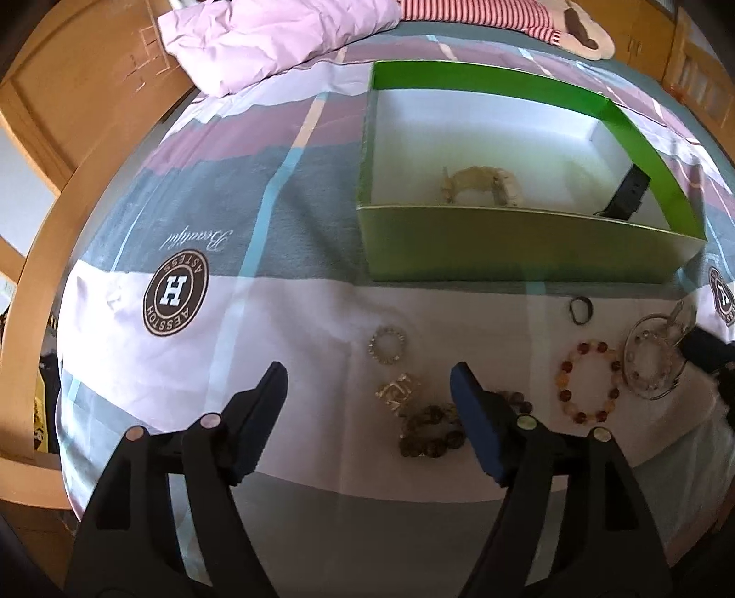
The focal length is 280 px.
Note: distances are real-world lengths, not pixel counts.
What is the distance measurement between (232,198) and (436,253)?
0.659 feet

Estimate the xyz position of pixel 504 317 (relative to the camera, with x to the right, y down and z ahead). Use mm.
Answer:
(87, 16, 164)

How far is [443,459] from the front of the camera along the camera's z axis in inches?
5.26

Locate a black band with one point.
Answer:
(627, 193)

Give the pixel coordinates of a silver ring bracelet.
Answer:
(373, 345)

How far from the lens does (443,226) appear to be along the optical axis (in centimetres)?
12.8

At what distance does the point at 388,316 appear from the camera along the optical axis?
173 millimetres

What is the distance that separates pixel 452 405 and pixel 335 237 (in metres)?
0.139

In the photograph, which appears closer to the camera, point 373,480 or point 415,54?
point 373,480

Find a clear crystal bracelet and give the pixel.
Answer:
[641,379]

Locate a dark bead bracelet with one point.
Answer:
(413, 421)

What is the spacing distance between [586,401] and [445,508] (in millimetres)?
111

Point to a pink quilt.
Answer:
(275,41)

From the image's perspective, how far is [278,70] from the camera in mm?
379

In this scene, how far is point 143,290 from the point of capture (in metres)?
0.208

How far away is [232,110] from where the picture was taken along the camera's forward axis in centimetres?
33.6

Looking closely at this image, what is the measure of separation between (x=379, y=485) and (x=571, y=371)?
13.7 cm

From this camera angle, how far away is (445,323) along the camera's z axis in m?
0.167

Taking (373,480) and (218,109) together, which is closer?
(373,480)

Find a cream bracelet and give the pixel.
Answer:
(483, 182)

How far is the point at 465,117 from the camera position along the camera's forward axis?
24.9 cm

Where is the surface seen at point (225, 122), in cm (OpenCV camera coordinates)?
(-20.6, -24.7, 31.9)

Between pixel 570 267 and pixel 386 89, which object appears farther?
pixel 386 89
